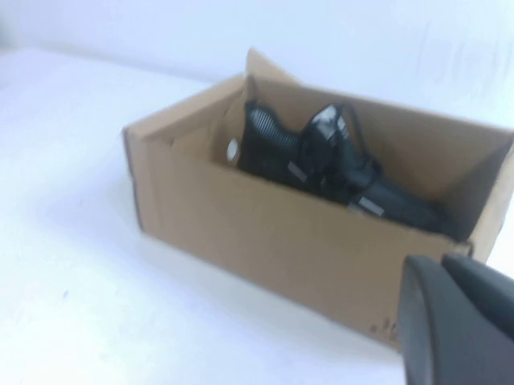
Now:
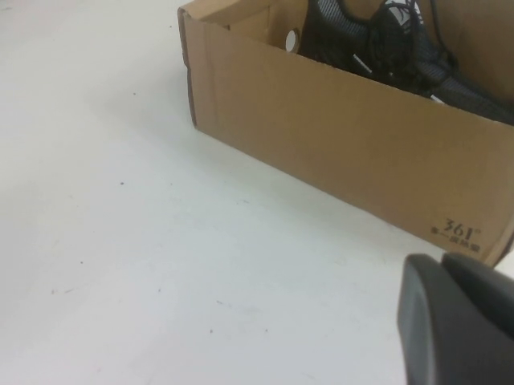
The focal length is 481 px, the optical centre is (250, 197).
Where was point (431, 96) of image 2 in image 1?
[360, 200]
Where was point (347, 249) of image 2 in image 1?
[293, 353]
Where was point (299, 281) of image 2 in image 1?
out of view
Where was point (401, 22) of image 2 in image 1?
[328, 137]
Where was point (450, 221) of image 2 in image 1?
[387, 320]
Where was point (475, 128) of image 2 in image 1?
[396, 236]
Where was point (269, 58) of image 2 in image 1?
[209, 172]
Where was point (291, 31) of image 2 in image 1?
[232, 139]
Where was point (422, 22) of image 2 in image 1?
[345, 136]
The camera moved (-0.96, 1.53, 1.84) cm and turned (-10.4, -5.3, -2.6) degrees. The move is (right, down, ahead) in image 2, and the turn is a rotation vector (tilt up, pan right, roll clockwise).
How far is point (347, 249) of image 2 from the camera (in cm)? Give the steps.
Same point in image 1: (293, 353)
Lens distortion: small
Without the rotation = (293, 353) rotated by (10.4, 5.3, 2.6) degrees = (331, 265)
Disparity in x = 331 - 347 = -16 px
Pixels from centre = 331 - 250 = 81 px
Depth = (focal length × move right - pixels from centre × move ahead) / disparity = (481 × (-0.96) - 81 × 1.84) / (-16) = (-461.76 - 149.04) / (-16) = -610.8 / (-16) = 38.2 cm
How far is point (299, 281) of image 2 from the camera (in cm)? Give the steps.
Same point in image 1: out of view, so can't triangulate
Estimated depth ≈ 36.6 cm
